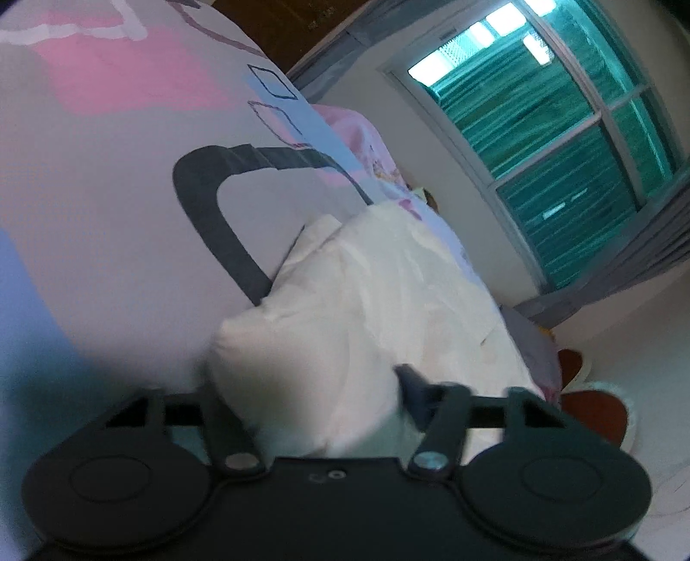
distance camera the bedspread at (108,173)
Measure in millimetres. 111 millimetres
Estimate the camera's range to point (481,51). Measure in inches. 49 inches
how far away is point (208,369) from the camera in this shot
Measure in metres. 0.12 metres
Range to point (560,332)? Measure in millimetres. 1721 millimetres
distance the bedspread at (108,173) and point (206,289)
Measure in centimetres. 7 centimetres
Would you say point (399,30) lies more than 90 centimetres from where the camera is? yes
